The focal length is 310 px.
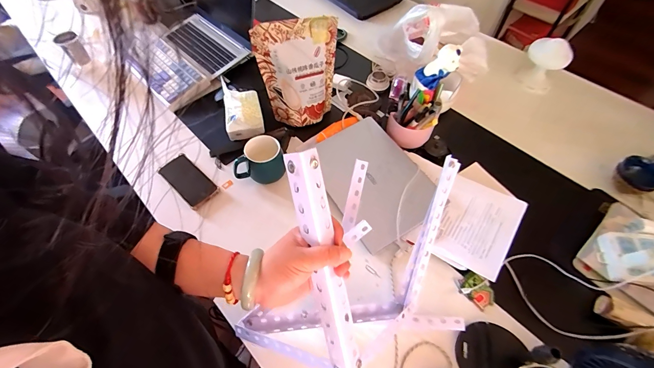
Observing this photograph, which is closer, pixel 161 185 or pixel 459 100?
pixel 161 185

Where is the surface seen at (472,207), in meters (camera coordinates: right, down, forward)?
(0.332, 0.054, 0.706)

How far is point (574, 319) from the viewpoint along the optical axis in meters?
0.590

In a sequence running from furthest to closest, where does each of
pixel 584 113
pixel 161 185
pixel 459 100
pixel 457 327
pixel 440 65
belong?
pixel 584 113 → pixel 459 100 → pixel 161 185 → pixel 440 65 → pixel 457 327

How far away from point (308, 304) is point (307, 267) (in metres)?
0.269

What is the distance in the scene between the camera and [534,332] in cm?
58.3

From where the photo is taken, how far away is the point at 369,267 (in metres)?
0.652

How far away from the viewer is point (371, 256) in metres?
0.661

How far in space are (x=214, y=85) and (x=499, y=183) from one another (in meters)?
0.841

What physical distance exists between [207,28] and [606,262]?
1266mm

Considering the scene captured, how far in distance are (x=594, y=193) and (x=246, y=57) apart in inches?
40.87

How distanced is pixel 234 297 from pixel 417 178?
51.1cm

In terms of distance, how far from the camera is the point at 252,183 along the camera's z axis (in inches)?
30.01

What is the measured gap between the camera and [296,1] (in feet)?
4.330

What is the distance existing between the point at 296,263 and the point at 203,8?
1203 millimetres

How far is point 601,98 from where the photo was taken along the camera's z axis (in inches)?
37.77

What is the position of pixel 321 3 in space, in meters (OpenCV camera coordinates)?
(-0.022, -0.744, 1.277)

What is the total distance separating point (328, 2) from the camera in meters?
1.259

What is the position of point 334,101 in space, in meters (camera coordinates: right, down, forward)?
(0.023, -0.239, 0.904)

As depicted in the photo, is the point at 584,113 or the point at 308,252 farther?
the point at 584,113

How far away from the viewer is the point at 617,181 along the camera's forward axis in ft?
2.435

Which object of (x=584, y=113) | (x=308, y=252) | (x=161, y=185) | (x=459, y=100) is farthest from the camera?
(x=584, y=113)
